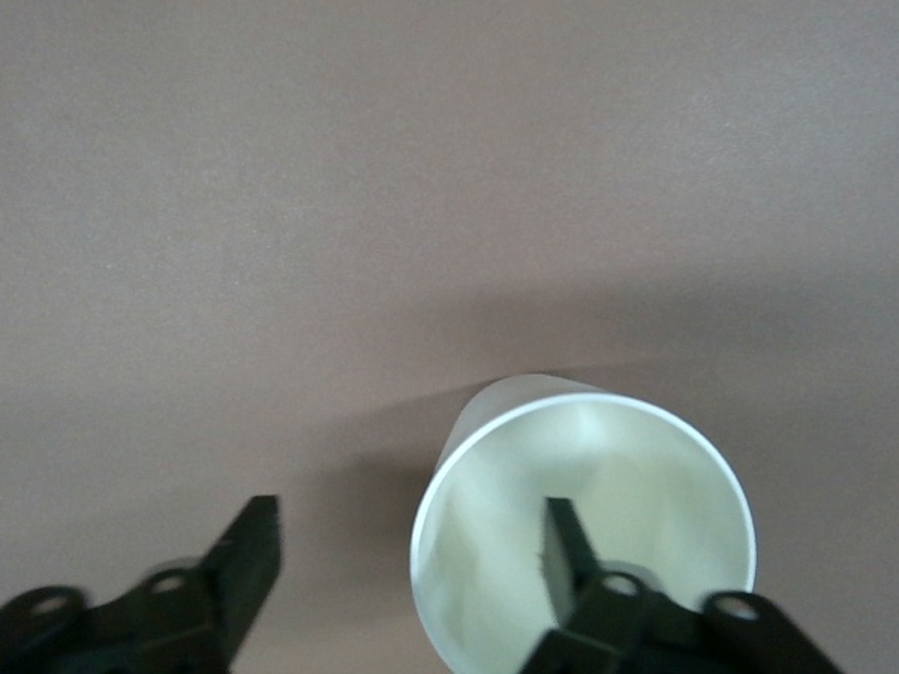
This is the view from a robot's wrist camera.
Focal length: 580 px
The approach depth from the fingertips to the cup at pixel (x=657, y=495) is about 2.9 centimeters.
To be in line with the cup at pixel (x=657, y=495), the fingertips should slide 8.0 centimeters right.
